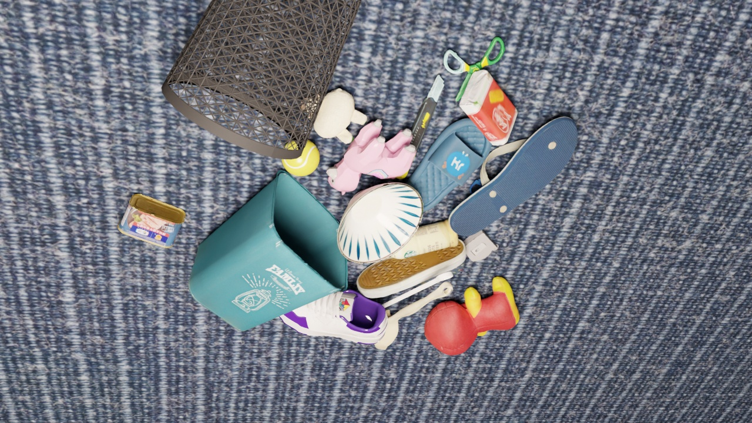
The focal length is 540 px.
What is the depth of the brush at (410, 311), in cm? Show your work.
Edge pixels: (374, 346), (449, 282)
Real span across the line of sight ≈ 20.5 cm
Apparent span = sqrt((449 - 374)^2 + (346 - 282)^2) = 99 px
Depth = focal length * real span / apparent span = 540 * 20.5 / 99 = 111.8 cm
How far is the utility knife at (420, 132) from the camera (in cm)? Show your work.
Edge pixels: (441, 76), (398, 179)
Real span across the line of sight ≈ 19.7 cm
Apparent span = sqrt((441 - 398)^2 + (179 - 76)^2) = 112 px
Depth = focal length * real span / apparent span = 540 * 19.7 / 112 = 95.0 cm
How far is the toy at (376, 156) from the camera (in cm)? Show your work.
Edge pixels: (326, 173), (415, 146)
Real span across the line of sight ≈ 16.3 cm
Apparent span = sqrt((415 - 326)^2 + (173 - 146)^2) = 93 px
Depth = focal length * real span / apparent span = 540 * 16.3 / 93 = 94.6 cm
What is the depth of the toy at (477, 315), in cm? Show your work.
Edge pixels: (426, 338), (513, 295)
Real span across the line of sight ≈ 21.6 cm
Apparent span = sqrt((513 - 426)^2 + (338 - 295)^2) = 97 px
Depth = focal length * real span / apparent span = 540 * 21.6 / 97 = 120.2 cm
